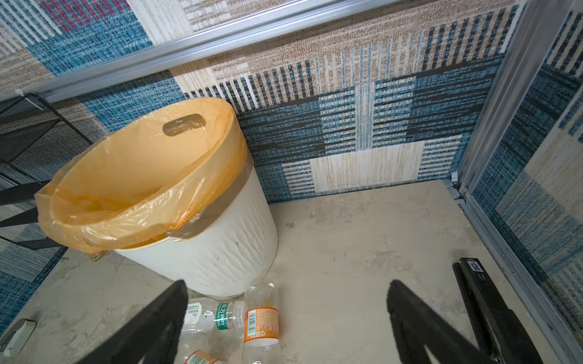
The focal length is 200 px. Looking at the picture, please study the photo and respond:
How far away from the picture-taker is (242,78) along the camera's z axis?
1.222ft

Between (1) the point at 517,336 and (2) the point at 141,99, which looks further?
(2) the point at 141,99

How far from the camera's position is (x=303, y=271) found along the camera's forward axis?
16.76 inches

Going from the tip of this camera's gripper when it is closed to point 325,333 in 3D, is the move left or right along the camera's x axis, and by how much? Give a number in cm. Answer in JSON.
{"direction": "right", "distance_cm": 6.5}

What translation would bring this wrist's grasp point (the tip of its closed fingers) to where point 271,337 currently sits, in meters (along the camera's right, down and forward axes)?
(-0.025, 0.182, 0.228)

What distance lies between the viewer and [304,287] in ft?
1.33

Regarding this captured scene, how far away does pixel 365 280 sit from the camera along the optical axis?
15.22 inches

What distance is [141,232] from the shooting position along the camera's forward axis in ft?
0.69

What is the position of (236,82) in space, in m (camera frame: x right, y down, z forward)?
(-0.095, -0.168, 0.378)

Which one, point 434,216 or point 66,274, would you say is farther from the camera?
point 66,274

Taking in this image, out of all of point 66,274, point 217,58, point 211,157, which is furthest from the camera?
point 66,274

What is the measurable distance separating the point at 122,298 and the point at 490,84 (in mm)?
866

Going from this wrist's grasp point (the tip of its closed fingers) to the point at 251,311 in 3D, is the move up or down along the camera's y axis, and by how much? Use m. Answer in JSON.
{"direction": "down", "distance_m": 0.155}

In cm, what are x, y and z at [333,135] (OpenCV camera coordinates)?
(9.8, -9.0, 44.6)

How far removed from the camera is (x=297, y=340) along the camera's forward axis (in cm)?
35.2

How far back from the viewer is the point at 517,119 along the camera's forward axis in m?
0.35

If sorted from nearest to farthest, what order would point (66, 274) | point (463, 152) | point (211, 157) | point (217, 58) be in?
point (211, 157)
point (217, 58)
point (463, 152)
point (66, 274)

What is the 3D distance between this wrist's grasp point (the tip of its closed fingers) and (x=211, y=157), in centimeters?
18.3

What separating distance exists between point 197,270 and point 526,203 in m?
0.56

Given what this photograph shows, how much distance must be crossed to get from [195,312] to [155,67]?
39.2 centimetres

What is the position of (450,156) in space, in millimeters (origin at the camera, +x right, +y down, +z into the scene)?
(367, -49, 465)

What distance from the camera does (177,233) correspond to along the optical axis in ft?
0.76

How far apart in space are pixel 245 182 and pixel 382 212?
333 millimetres

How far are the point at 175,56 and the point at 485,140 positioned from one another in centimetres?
58.0

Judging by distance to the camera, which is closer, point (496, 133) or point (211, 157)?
point (211, 157)

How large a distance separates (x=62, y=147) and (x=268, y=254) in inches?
21.64

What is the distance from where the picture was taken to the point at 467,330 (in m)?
0.31
